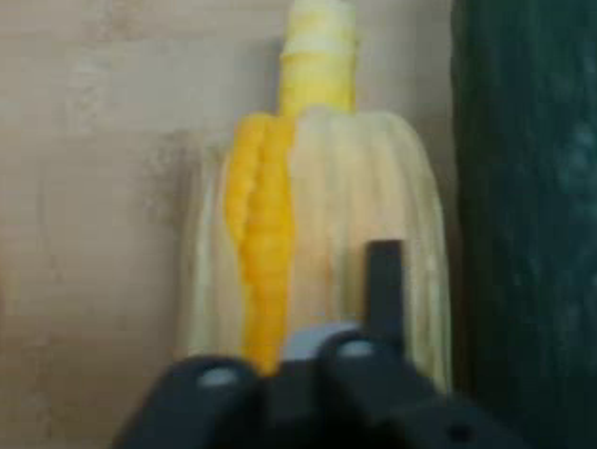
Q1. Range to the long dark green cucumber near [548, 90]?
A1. approximately 21.1 cm

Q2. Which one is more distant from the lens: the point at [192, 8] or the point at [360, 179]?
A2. the point at [192, 8]

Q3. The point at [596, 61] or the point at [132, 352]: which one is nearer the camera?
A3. the point at [596, 61]

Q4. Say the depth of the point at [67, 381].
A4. approximately 26.4 cm

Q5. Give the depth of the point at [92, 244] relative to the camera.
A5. approximately 27.2 cm

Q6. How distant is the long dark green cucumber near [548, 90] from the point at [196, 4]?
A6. approximately 10.9 cm

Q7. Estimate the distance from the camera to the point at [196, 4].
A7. approximately 28.7 cm

